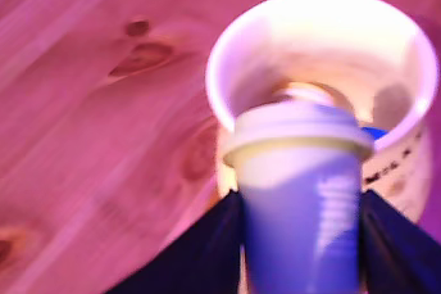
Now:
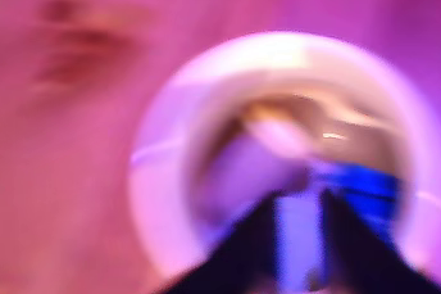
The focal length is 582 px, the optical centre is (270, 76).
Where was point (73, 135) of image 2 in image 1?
[132, 115]
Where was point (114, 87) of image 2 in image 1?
[173, 85]
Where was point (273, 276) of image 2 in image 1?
on the gripper
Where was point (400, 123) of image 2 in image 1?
[416, 60]
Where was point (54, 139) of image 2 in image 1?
[115, 117]
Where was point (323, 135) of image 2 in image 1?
[350, 105]
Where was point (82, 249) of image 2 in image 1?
[122, 202]
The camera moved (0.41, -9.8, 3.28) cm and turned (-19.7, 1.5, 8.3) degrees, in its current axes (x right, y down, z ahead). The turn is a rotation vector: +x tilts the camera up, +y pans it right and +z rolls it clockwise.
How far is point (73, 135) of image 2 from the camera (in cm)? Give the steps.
Same point in image 1: (132, 115)
Lens distortion: small
With the camera's turn undone = (132, 115) rotated by (19.7, -1.5, -8.3) degrees = (104, -67)
Disparity in y = -67 − 135 = -202 px
Pixels from centre = -67 − 76 = -143 px
Depth = (focal length × move down − pixels from centre × move ahead) / disparity = (582 × (-9.8) − (-143) × 3.28) / (-202) = (-5703.6 − (-469.04)) / (-202) = -5234.56 / (-202) = 25.9 cm
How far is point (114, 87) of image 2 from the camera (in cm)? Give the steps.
Same point in image 1: (173, 85)
Lens distortion: small
With the camera's turn undone = (173, 85) rotated by (19.7, -1.5, -8.3) degrees = (139, -106)
Disparity in y = -106 − 87 = -193 px
Pixels from centre = -106 − 76 = -182 px
Depth = (focal length × move down − pixels from centre × move ahead) / disparity = (582 × (-9.8) − (-182) × 3.28) / (-193) = (-5703.6 − (-596.96)) / (-193) = -5106.64 / (-193) = 26.5 cm
